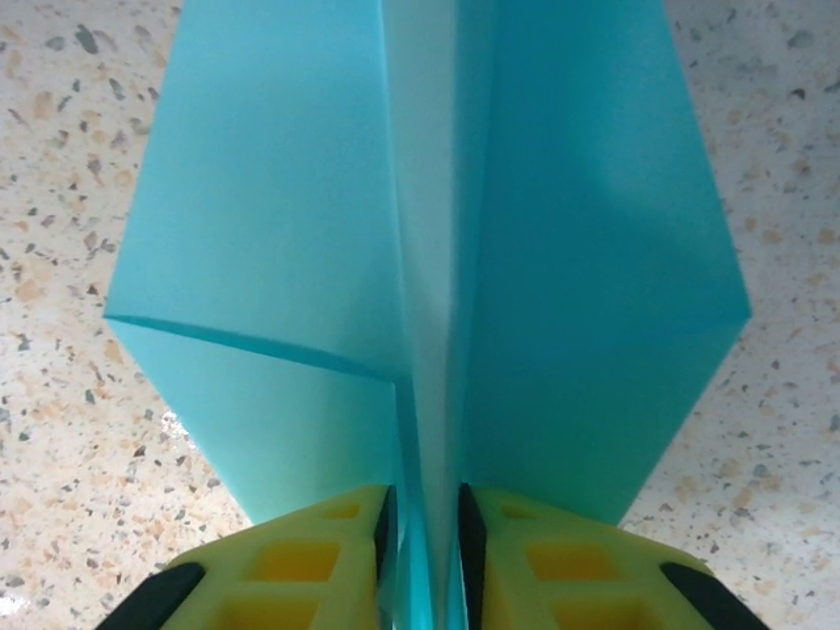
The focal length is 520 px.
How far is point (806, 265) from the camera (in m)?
0.09
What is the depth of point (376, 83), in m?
0.09
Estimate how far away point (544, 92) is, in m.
0.09
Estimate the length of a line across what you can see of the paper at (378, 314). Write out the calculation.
Actual size ~ 12.1 cm
Opposite edges: (106, 314), (747, 314)
Size in pixels = 747 - 106 = 641 px
